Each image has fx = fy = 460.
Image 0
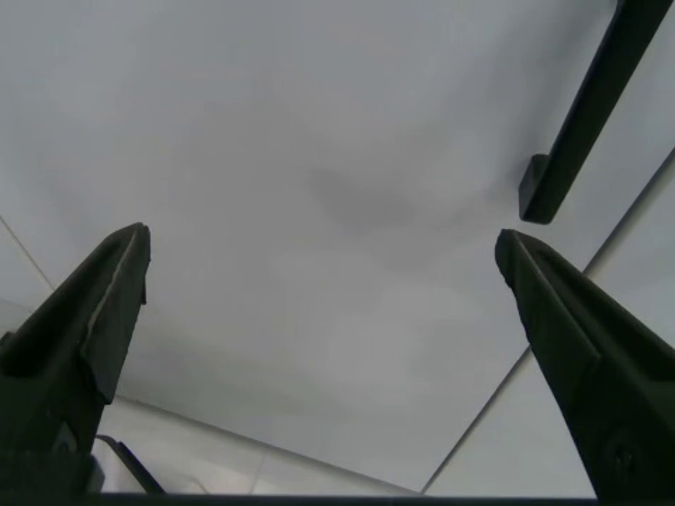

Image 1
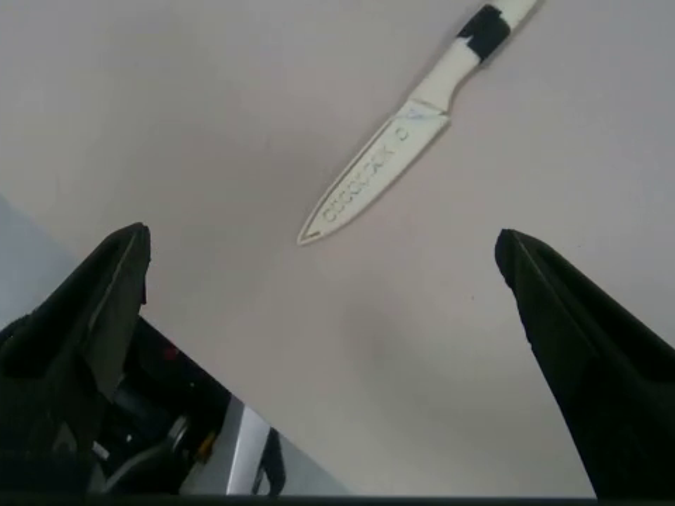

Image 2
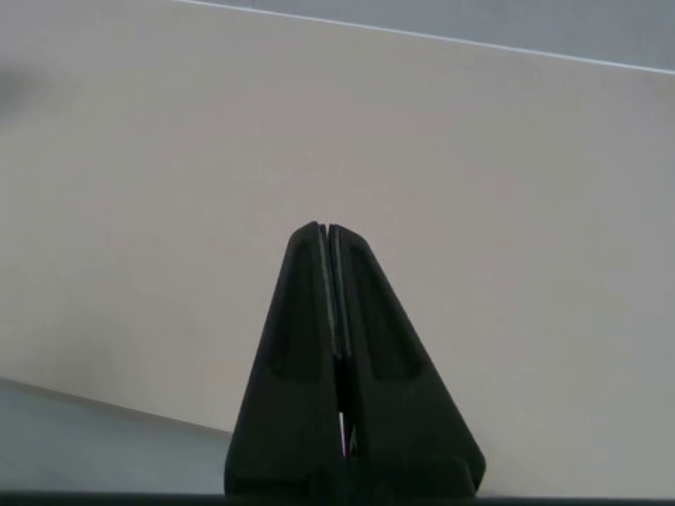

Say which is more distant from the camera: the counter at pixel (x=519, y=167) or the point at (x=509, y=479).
The counter at pixel (x=519, y=167)
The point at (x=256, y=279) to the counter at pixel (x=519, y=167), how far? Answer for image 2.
30.0 centimeters
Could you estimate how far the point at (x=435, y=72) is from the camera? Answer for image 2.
59.4 centimeters
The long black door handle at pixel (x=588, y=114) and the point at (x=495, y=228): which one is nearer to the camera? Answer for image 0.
The long black door handle at pixel (x=588, y=114)
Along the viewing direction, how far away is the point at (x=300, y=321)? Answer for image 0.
34.8 centimeters
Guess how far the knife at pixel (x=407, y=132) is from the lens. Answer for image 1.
29.8 centimeters
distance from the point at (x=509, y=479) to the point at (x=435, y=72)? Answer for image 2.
47.6 centimeters
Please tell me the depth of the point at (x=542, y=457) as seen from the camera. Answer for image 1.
26.6 centimeters
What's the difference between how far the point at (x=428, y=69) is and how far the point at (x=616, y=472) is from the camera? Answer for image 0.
10.1 centimeters
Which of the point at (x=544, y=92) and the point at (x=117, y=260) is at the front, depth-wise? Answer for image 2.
The point at (x=117, y=260)
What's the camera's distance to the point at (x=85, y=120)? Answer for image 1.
30.4 centimeters
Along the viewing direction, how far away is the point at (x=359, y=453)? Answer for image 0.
50.9 centimeters
